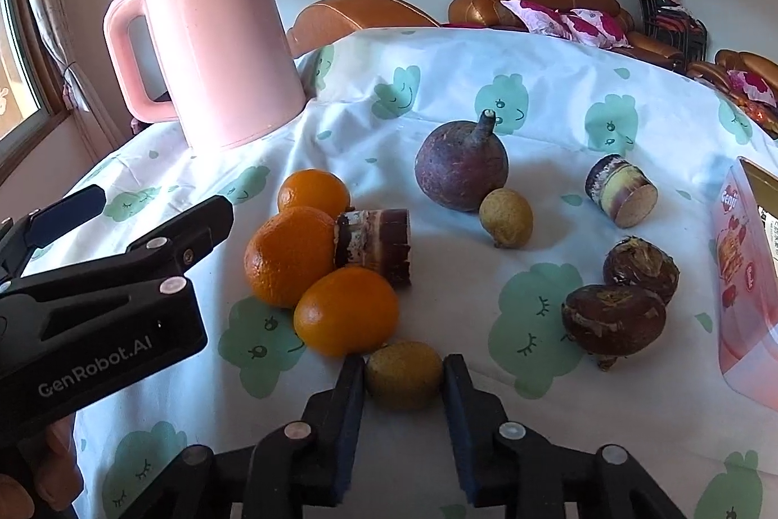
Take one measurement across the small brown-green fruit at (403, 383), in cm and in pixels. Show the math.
True size ≈ 2.4 cm
Endpoints: (403, 340), (403, 411)
Size in pixels = 411 - 340 = 71 px
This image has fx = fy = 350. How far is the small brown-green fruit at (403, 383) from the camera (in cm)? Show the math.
Depth = focal length × true size / size in pixels = 350 × 2.4 / 71 = 11.8 cm
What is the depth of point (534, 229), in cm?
17.2
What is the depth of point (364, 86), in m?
0.30
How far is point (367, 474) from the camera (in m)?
0.10
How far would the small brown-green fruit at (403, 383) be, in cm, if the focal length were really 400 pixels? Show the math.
Depth = focal length × true size / size in pixels = 400 × 2.4 / 71 = 13.5 cm
